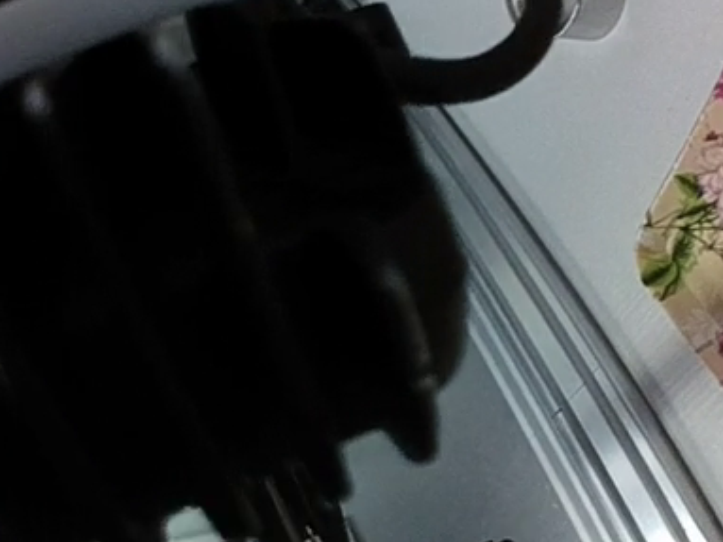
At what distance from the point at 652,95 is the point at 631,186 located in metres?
0.05

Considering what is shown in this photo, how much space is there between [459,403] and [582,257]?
0.537ft

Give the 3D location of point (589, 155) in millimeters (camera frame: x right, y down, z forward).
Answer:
(125, -62, 337)

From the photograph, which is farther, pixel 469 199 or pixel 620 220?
pixel 469 199

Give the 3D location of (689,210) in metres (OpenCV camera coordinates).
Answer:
(0.154, -0.027, 0.278)

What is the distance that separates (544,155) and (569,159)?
22 millimetres

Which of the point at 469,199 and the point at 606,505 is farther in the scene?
the point at 469,199

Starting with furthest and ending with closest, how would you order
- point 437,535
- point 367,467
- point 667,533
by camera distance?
point 367,467 → point 437,535 → point 667,533

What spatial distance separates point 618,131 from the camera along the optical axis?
31.5 cm

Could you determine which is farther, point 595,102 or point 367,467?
point 367,467

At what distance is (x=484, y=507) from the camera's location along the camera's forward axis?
0.45 metres

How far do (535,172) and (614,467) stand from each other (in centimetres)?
17.9

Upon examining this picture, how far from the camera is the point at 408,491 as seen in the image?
1.849 ft

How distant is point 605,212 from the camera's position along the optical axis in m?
0.33

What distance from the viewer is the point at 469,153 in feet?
1.42

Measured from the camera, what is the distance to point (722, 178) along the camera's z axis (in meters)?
0.26

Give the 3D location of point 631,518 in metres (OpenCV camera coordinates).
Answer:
(0.148, 0.136, 0.318)

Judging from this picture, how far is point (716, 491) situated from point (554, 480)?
11.3 centimetres

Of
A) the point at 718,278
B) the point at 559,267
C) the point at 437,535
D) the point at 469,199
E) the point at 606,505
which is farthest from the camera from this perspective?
the point at 437,535

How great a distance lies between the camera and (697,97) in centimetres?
26.4

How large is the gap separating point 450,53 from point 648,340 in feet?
0.80

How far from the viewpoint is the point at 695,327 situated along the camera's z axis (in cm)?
27.4

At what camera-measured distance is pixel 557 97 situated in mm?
352
